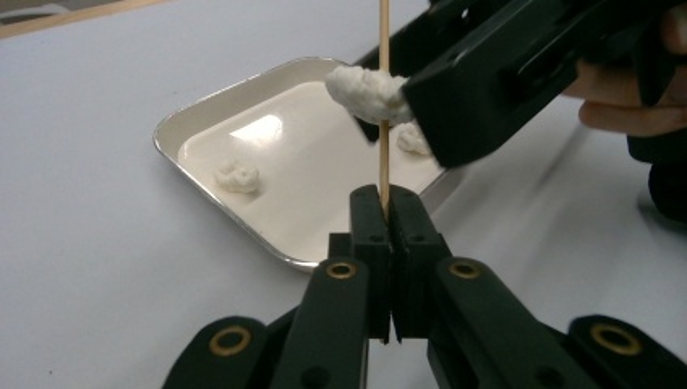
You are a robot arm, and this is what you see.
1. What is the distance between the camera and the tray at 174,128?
8.3 inches
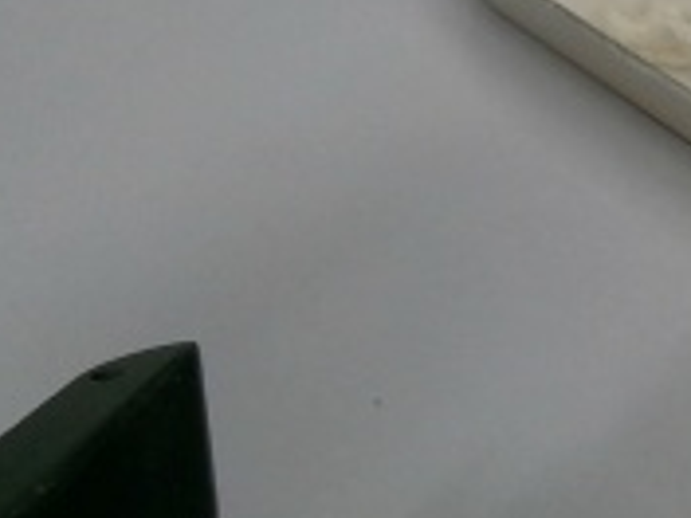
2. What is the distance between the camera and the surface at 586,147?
7.2 inches
